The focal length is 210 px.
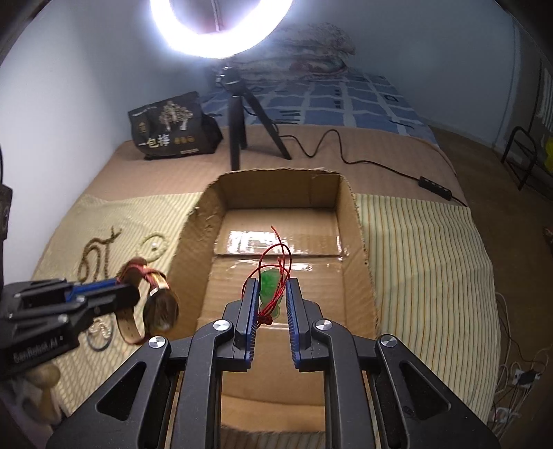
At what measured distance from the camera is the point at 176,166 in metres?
0.428

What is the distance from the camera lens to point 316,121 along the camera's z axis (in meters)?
0.503

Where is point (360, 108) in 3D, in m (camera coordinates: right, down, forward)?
(0.281, -0.385, 0.558)

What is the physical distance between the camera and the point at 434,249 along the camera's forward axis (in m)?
0.217

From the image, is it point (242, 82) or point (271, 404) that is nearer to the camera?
point (271, 404)

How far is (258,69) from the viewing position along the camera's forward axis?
2.721ft

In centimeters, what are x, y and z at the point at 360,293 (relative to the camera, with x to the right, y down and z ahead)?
(7.7, 5.6, 16.8)

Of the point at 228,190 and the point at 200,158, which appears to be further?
the point at 200,158

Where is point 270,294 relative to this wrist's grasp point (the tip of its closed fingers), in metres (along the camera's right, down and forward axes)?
(-0.002, 0.002, -0.008)

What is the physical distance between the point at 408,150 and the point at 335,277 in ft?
1.155

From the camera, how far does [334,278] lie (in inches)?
8.64

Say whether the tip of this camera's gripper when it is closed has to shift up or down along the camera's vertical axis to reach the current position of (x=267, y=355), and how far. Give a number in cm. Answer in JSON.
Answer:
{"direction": "down", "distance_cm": 8.3}

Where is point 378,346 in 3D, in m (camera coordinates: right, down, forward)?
(0.039, 0.042, 0.062)

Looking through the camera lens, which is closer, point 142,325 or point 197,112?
point 142,325

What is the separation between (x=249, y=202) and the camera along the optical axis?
29.0 centimetres

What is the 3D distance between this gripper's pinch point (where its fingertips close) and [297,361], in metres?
0.064

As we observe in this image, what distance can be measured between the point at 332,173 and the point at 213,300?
20.0 centimetres

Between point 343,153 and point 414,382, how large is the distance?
15.49 inches

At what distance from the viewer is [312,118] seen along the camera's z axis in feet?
1.689

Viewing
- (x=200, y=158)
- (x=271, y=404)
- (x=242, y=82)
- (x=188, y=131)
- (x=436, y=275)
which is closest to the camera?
(x=271, y=404)

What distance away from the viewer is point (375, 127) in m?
0.457

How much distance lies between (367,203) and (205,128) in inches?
13.48

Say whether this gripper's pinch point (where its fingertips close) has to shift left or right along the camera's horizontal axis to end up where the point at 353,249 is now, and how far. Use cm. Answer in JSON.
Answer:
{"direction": "right", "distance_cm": 7.8}

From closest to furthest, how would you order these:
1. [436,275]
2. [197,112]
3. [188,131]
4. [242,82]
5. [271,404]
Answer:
[271,404] < [436,275] < [242,82] < [197,112] < [188,131]

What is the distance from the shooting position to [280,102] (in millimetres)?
639

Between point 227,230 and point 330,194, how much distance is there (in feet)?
0.464

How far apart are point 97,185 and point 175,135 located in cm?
30.3
